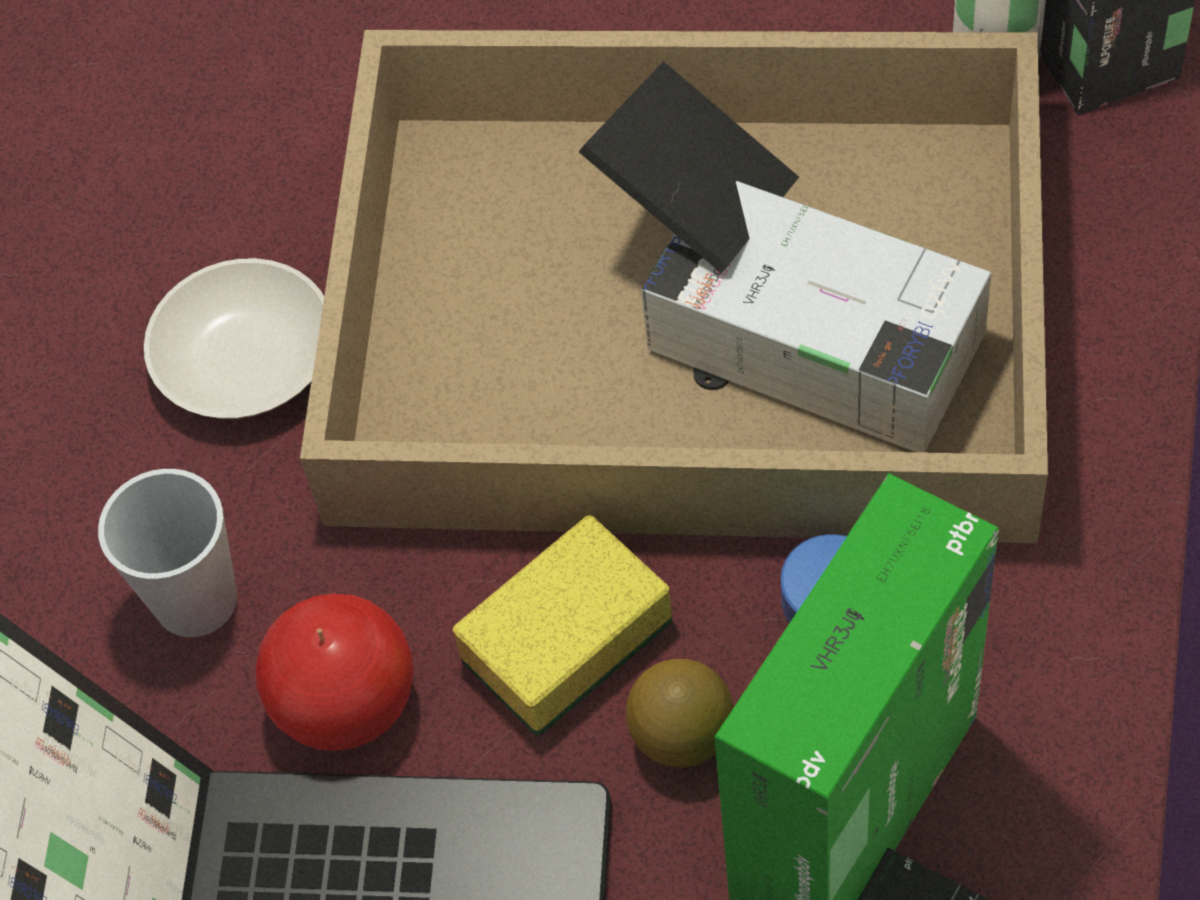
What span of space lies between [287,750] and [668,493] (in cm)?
24.8

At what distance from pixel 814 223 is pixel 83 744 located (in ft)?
1.642

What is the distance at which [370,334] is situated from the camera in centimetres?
149.8

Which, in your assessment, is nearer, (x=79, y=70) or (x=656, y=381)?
(x=656, y=381)

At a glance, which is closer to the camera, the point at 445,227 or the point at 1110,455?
the point at 1110,455

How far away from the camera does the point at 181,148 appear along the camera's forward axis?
5.200 feet

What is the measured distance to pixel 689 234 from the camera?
1410mm

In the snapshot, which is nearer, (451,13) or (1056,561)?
(1056,561)

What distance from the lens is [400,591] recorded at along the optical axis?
55.56 inches

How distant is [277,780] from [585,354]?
313mm

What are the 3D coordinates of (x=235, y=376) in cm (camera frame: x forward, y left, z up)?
(148.9, 21.4, 4.3)

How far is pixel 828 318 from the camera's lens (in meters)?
1.401

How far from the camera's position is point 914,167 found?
1531mm

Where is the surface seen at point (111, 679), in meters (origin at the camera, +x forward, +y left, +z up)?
(1.397, 0.269, -0.126)

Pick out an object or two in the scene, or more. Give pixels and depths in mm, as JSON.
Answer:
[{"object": "box", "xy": [824, 318], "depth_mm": 1401}, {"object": "sponge", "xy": [563, 624], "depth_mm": 1348}]

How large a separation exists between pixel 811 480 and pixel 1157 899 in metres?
0.280

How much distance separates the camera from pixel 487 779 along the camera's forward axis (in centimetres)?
133.7

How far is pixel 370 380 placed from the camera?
1481 millimetres
